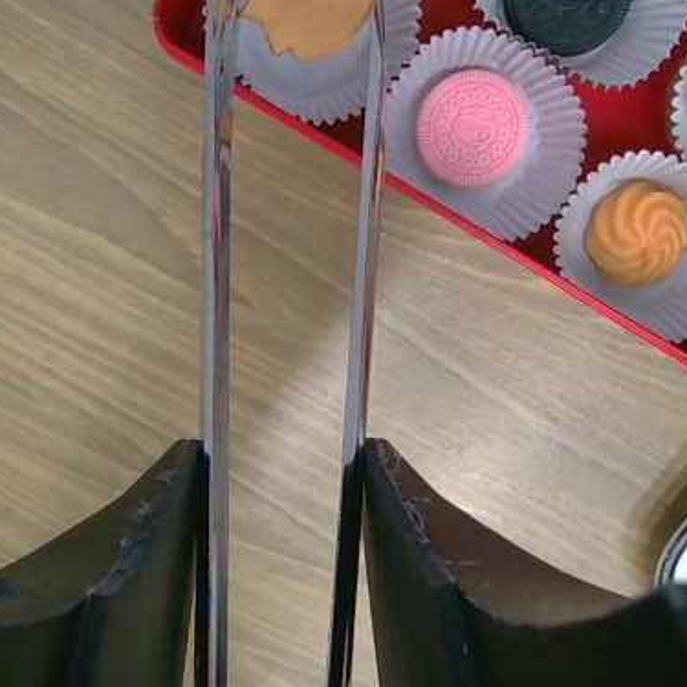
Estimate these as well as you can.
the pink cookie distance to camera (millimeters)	279
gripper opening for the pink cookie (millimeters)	43
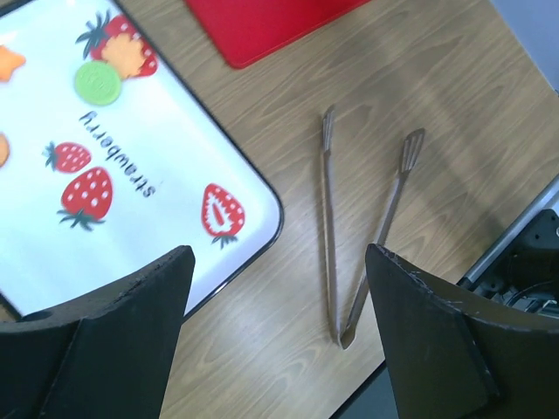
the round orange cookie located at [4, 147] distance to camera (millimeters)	328
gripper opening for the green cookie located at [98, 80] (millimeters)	46
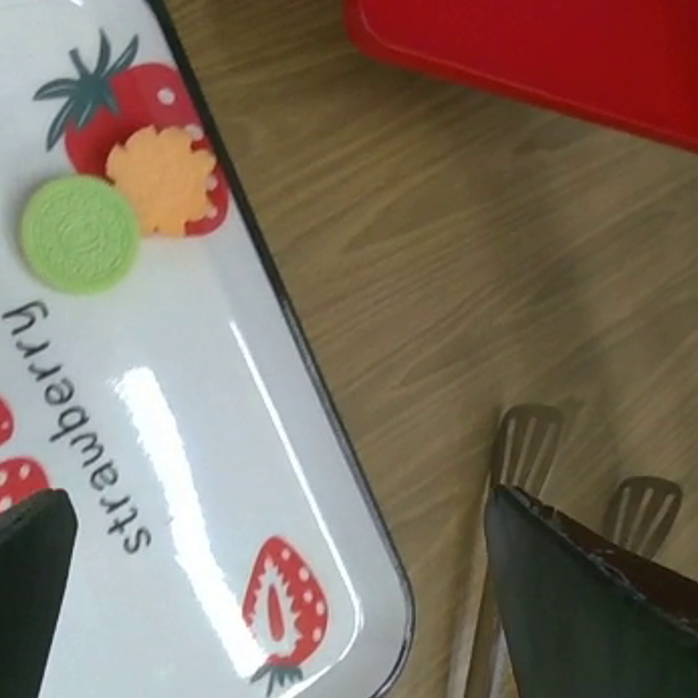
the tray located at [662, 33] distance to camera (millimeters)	327
